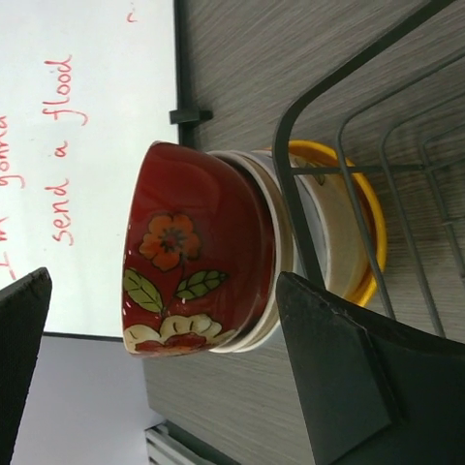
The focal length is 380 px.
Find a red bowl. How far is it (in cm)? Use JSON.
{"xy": [200, 239], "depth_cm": 15.7}
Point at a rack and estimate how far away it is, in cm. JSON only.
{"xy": [462, 159], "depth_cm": 20.6}
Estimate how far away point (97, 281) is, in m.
0.419
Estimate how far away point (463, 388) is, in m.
0.057
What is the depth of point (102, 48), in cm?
41.0
